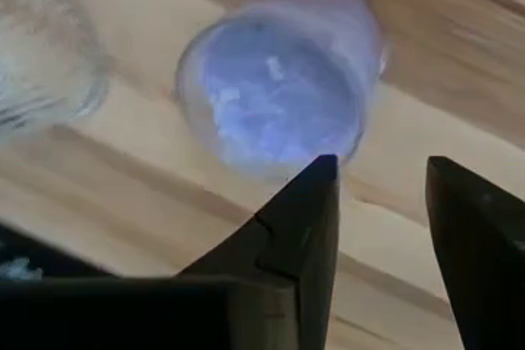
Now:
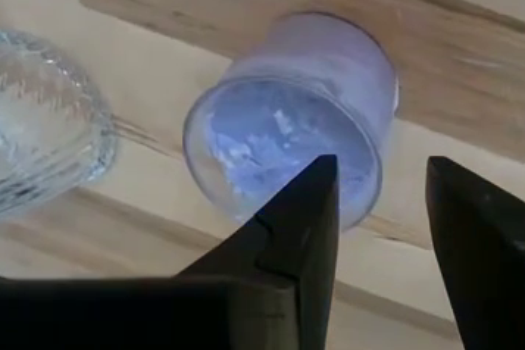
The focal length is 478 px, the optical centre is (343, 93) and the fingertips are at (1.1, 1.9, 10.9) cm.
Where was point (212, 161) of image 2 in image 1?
[203, 102]
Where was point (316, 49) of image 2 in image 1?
[313, 3]
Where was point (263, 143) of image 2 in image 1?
[254, 89]
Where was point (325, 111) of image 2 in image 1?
[316, 62]
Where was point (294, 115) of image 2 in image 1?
[286, 63]
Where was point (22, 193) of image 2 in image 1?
[8, 120]
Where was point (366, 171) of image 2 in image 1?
[348, 122]
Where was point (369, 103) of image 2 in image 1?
[358, 59]
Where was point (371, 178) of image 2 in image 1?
[352, 129]
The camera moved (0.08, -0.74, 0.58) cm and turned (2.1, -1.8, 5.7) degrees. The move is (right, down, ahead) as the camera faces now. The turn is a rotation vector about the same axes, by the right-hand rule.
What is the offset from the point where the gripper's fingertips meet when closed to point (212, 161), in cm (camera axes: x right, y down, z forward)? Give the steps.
In image 1: (203, 102)
Lens distortion: small
Corrected for the turn = (203, 102) rotated by (-2.1, 1.8, -5.7) degrees = (221, 132)
Disparity in y = 132 - 161 = -29 px
Pixels from centre = 132 - 93 = 39 px
Depth = (focal length × move down - pixels from centre × move ahead) / disparity = (478 × (-0.74) - 39 × 0.58) / (-29) = (-353.72 - 22.62) / (-29) = -376.34 / (-29) = 13.0 cm
Right of the camera = (x - centre x) × depth / focal length = (212 - 343) × 13.0 / 478 = -3.6 cm
Down from the camera = (y - centre y) × depth / focal length = (161 - 93) × 13.0 / 478 = 1.8 cm
Offset = (right, down, depth) - fingertips = (-3.6, 1.8, 13.0) - (1.1, 1.9, 10.9) = (-4.7, -0.1, 2.1) cm
Is that point where the fingertips would close? no
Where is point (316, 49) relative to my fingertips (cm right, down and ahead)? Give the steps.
In image 1: (313, 3)
Lens distortion: small
Corrected for the turn = (313, 3) rotated by (-2.1, 1.8, -5.7) degrees = (320, 24)
Disparity in y = 24 - 49 = -25 px
Pixels from centre = 24 - 93 = -69 px
Depth = (focal length × move down - pixels from centre × move ahead) / disparity = (478 × (-0.74) - (-69) × 0.58) / (-25) = (-353.72 - (-40.02)) / (-25) = -313.7 / (-25) = 12.5 cm
Right of the camera = (x - centre x) × depth / focal length = (316 - 343) × 12.5 / 478 = -0.7 cm
Down from the camera = (y - centre y) × depth / focal length = (49 - 93) × 12.5 / 478 = -1.2 cm
Offset = (right, down, depth) - fingertips = (-0.7, -1.2, 12.5) - (1.1, 1.9, 10.9) = (-1.8, -3.1, 1.6) cm
Is that point where the fingertips would close? no
